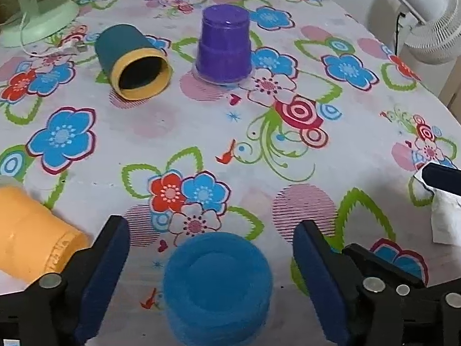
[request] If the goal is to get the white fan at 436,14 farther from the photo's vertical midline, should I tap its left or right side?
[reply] left
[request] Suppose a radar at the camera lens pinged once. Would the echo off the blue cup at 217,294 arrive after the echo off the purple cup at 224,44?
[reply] no
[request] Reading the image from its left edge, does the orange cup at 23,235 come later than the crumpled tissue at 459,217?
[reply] no
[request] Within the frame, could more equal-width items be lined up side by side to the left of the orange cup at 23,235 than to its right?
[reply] no
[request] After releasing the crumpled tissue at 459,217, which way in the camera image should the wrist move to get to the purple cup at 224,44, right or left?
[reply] left
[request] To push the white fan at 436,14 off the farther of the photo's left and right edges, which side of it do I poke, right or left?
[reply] right
